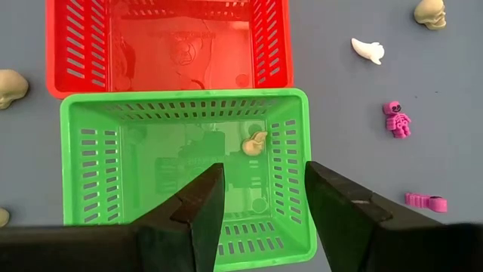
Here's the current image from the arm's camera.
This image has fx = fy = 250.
Compute the offset of the pink skeleton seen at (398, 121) from the fingertips (where they meet when closed) in the camera frame, x right, y down, z forward, in inches. -> 5.4, -1.3, 4.6
Report the vector from the camera to the small cream skull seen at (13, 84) as three numbers in inches, with axes x right, y down, z forward. -> -6.6, -1.5, 7.1
